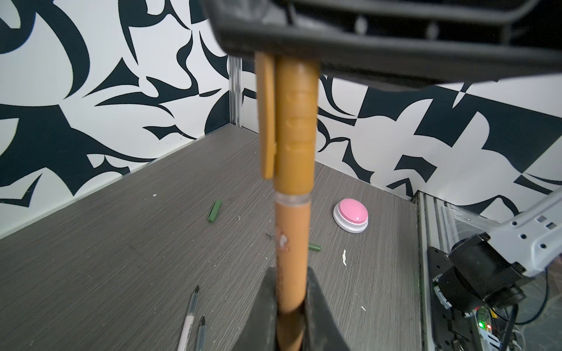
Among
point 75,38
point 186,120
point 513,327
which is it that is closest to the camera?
point 513,327

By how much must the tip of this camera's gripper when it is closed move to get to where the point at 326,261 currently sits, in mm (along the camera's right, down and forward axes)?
(82, 131, 314)

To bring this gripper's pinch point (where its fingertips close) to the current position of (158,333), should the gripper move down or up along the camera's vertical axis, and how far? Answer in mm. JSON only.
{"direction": "down", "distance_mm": 174}

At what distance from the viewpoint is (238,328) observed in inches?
11.93

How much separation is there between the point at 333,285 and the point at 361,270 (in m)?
0.07

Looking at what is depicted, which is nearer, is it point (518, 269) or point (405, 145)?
point (518, 269)

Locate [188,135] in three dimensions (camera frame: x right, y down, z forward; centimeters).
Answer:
(-34.5, -10.3, 67.7)

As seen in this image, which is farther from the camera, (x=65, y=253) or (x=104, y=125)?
(x=104, y=125)

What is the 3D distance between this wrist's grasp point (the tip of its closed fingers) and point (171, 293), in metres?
0.33

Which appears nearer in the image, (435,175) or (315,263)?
(315,263)

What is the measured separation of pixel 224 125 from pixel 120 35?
1.363ft

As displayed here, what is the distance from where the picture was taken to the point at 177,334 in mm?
286

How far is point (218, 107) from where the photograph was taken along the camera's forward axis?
2.477 feet

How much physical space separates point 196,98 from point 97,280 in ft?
1.69

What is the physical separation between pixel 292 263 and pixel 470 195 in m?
0.73

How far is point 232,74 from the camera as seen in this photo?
744mm

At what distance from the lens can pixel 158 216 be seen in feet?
1.41

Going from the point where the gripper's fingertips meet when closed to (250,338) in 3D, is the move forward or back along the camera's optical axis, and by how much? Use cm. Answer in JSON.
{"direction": "back", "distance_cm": 3.6}

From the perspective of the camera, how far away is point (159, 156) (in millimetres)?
609

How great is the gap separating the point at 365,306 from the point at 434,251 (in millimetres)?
227

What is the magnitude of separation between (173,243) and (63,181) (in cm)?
28.9

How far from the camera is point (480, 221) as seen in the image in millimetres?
559

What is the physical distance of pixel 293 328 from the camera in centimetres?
6.3

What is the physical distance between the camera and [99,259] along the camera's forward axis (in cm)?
34.8

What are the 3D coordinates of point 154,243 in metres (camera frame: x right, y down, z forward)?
(-0.262, 0.139, 0.382)

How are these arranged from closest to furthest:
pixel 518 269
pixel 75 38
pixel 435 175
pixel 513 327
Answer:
pixel 518 269, pixel 513 327, pixel 75 38, pixel 435 175

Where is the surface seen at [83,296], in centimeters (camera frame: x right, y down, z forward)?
(-31.6, 18.7, 30.4)
